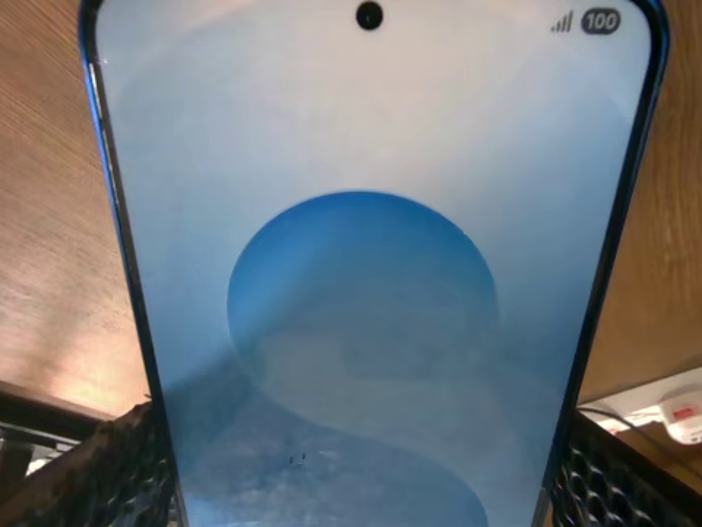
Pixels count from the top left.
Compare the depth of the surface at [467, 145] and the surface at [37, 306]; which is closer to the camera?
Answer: the surface at [467, 145]
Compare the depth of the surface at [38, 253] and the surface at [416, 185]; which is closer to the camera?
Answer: the surface at [416, 185]
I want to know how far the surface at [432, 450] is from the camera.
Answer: 9.0 cm
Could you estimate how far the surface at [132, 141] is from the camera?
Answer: 7.2 cm
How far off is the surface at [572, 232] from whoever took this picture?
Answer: 7.1 cm
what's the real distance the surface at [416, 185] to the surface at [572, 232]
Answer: 2.5 cm
